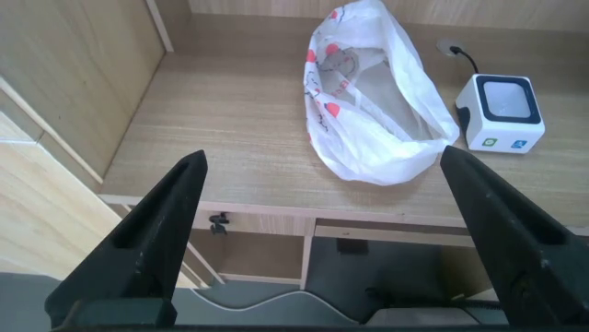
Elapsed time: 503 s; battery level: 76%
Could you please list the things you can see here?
I can see a wooden desk, a white plastic bag with red markings, a small white boxy device with a black cable, a pale cable below the desk and two dark gripper fingers.
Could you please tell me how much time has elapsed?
The elapsed time is 503 s.
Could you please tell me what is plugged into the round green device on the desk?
The device is boxy and white, with a black cable.
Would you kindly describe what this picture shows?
A gripper's two dark fingers reach toward a light wooden desk holding an open white plastic bag with red markings and a small white device with a dark-framed window.
quick check: the bag located at <368, 100> or pixel <118, 287> closer to cam?
pixel <118, 287>
